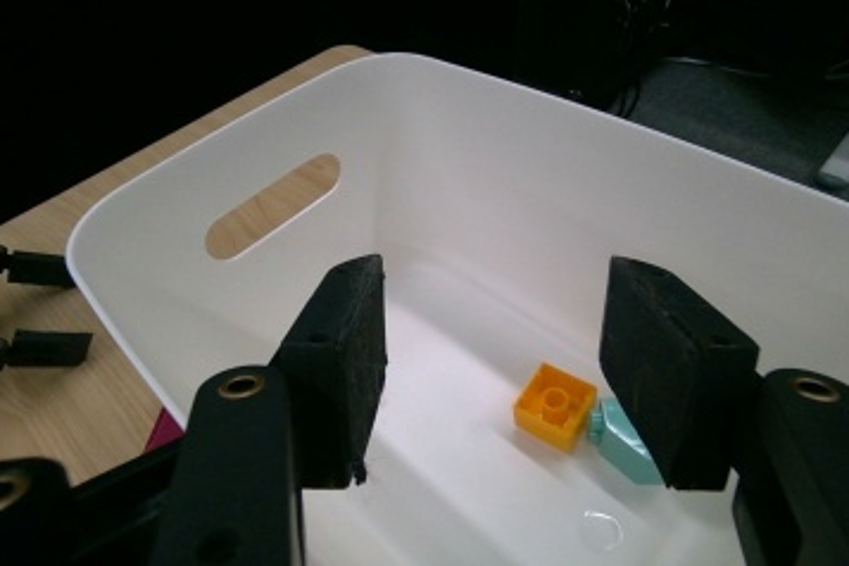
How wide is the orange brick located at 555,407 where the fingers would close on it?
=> 3.6 cm.
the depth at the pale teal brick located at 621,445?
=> 23.5 cm.
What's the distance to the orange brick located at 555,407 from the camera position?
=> 26.8 cm.
